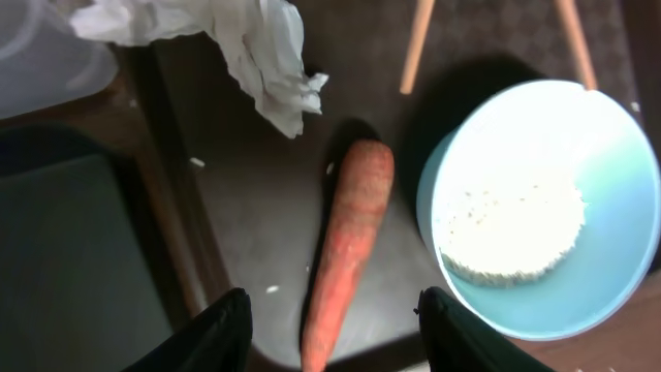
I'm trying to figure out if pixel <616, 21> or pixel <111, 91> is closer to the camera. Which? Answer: pixel <111, 91>
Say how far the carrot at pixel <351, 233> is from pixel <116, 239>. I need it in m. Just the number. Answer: 0.118
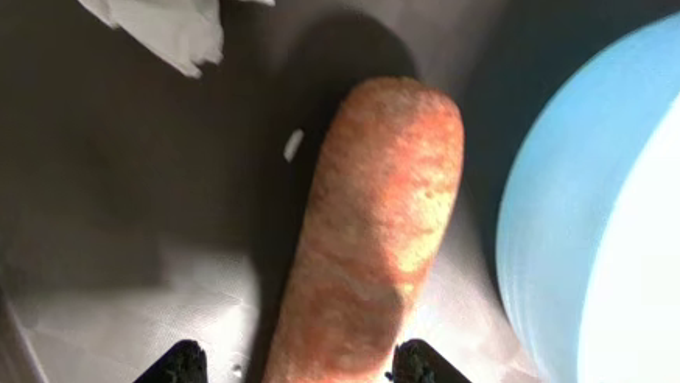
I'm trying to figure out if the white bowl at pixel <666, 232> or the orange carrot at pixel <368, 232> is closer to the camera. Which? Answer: orange carrot
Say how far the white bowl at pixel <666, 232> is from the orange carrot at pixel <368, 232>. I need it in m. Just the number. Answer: 0.081
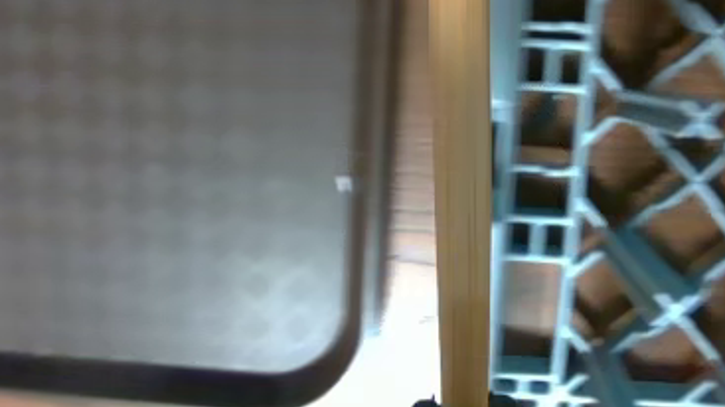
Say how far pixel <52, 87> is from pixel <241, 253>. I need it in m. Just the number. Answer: 0.101
